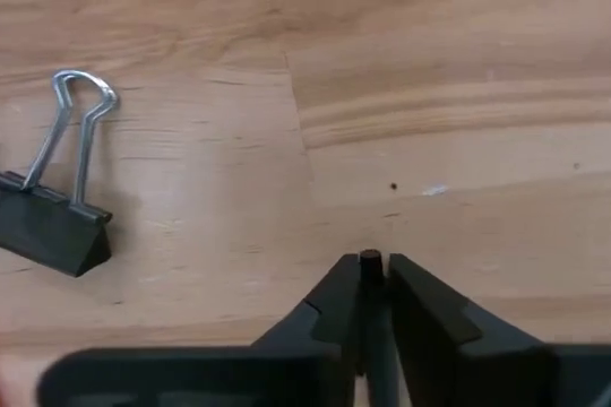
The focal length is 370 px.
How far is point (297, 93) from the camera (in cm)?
9.8
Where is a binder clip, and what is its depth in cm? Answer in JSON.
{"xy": [46, 215], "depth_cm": 10.4}
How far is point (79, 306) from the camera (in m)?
0.12
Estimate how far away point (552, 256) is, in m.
0.11
